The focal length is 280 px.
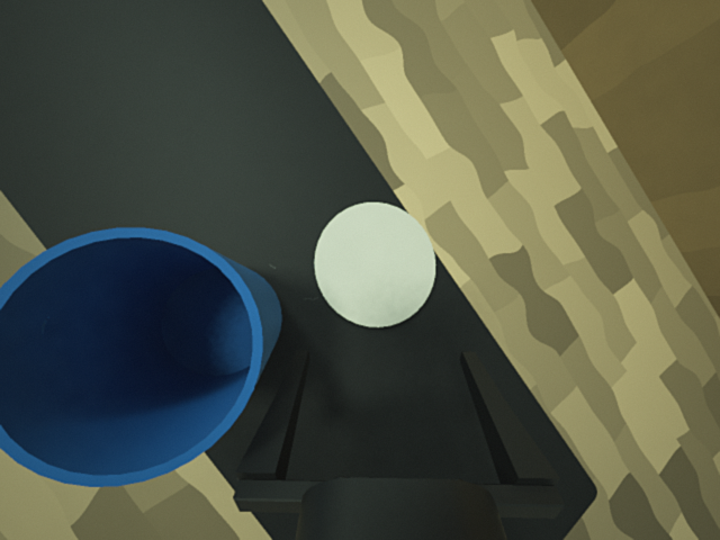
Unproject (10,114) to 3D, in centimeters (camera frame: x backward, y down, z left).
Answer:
(-16.4, -9.1, 20.4)

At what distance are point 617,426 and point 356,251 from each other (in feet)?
0.879

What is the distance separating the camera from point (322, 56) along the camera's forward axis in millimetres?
209

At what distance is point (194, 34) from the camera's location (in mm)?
190

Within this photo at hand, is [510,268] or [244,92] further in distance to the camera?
[510,268]

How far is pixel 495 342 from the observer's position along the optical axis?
21.9cm

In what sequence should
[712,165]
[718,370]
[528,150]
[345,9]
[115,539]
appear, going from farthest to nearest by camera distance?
[712,165] > [718,370] > [528,150] > [345,9] > [115,539]

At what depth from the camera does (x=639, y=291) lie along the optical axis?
256mm

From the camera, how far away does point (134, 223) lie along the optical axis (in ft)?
0.566

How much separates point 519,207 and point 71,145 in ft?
1.037

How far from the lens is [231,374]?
0.172 meters

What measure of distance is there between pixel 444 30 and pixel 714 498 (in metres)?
0.479

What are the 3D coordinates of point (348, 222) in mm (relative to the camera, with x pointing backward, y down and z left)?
(-197, -34, 8)

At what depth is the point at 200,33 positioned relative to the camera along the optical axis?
191 mm

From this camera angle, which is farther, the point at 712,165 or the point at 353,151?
the point at 712,165

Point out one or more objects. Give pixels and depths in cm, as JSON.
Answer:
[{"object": "coaster", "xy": [375, 264], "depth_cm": 19.9}, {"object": "mug", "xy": [127, 354], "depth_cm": 13.1}]

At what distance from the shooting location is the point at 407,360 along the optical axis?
0.202 metres

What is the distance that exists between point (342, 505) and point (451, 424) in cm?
15.8
